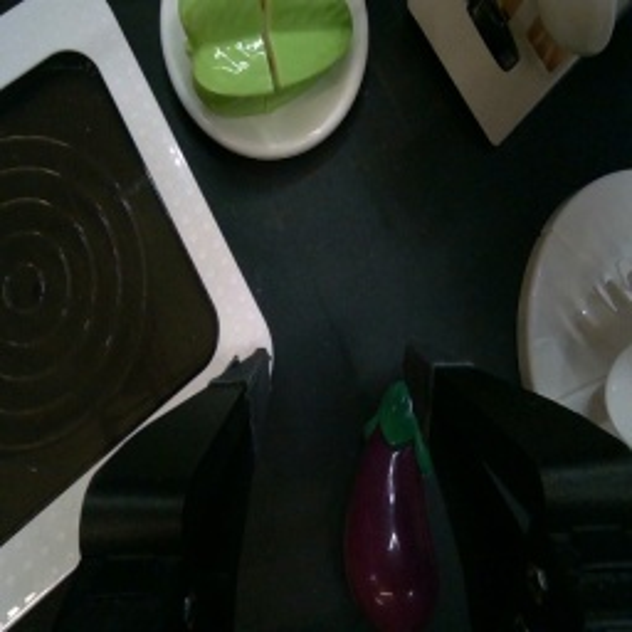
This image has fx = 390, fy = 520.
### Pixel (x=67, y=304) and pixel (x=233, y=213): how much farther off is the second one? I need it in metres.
around 0.025 meters

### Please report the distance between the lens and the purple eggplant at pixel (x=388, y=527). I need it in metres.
around 0.154 meters

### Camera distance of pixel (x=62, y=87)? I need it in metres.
around 0.169 meters

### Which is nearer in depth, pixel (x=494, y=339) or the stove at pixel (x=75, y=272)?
the stove at pixel (x=75, y=272)

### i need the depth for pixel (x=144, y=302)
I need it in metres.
around 0.159 meters

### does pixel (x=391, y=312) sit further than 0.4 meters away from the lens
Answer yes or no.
no

